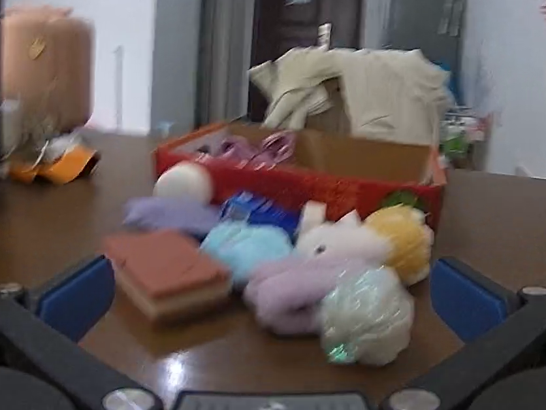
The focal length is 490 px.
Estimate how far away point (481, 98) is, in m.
2.326
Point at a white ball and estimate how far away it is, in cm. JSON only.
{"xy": [185, 181], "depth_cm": 51.6}
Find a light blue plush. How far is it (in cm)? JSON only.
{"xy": [246, 242], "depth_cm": 39.8}
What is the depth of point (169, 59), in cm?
326.1
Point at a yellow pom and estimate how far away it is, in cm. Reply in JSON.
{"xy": [400, 238], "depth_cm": 39.0}
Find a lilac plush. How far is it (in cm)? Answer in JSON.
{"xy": [305, 280], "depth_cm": 33.1}
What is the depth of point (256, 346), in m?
0.313
